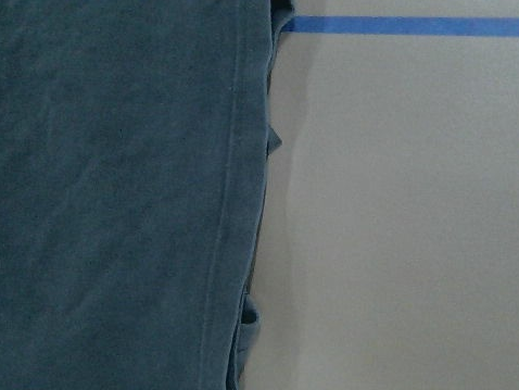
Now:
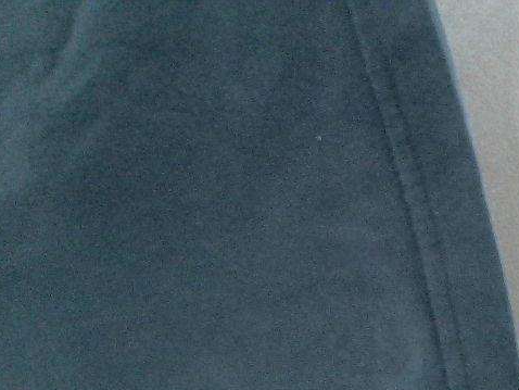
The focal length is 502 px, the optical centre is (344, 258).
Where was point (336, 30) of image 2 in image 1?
[192, 365]
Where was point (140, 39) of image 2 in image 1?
[108, 323]
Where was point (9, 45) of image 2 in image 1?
[48, 297]
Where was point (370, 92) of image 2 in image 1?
out of view
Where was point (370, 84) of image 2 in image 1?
out of view
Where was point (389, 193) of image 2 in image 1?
out of view
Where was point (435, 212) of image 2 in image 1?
out of view
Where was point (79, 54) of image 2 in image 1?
[77, 318]
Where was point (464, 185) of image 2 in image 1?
out of view
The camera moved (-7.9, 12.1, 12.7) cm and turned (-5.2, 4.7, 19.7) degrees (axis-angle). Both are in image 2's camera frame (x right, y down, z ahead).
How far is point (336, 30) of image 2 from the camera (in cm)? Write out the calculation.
Same point in image 1: (192, 365)
Lens distortion: small
Without the rotation = (192, 365) rotated by (5.2, -4.7, -19.7) degrees = (188, 373)
Parallax in y = 373 - 30 = 343 px
Pixels from centre = 373 - 258 = 115 px
Depth = (focal length · move down - pixels from centre · move ahead) / parallax = (502 · 12.1 - 115 · 12.7) / 343 = (6074.2 - 1460.5) / 343 = 4613.7 / 343 = 13.5 cm
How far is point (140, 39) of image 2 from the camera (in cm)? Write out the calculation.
Same point in image 1: (108, 323)
Lens distortion: small
Without the rotation = (108, 323) rotated by (5.2, -4.7, -19.7) degrees = (90, 364)
Parallax in y = 364 - 39 = 325 px
Pixels from centre = 364 - 258 = 106 px
Depth = (focal length · move down - pixels from centre · move ahead) / parallax = (502 · 12.1 - 106 · 12.7) / 325 = (6074.2 - 1346.2) / 325 = 4728 / 325 = 14.5 cm
